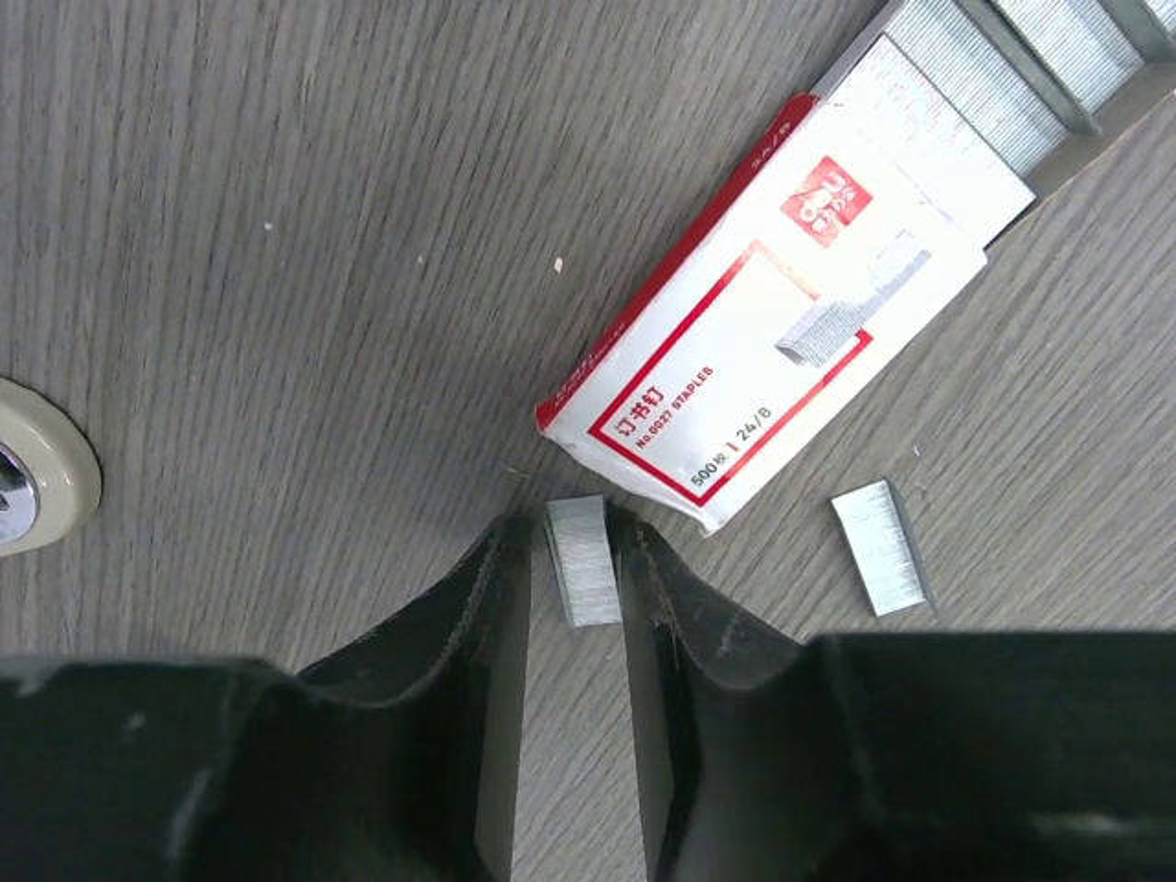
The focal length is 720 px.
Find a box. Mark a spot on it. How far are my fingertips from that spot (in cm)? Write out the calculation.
Where the fingertips would meet: pixel (573, 533), depth ≈ 14.9 cm
Box: pixel (818, 261), depth ≈ 11.2 cm
Ahead = object depth - fingertip depth = 11.2 - 14.9 = -3.7 cm
Right of the fingertips ≈ 3.9 cm
Down from the fingertips ≈ -4.7 cm
Straight-line distance = √(ahead² + right² + down²) = √((-3.7)² + 3.9² + (-4.7)²) = 7.1 cm
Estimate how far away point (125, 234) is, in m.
0.122
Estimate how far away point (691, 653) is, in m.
0.078
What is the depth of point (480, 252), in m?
0.123
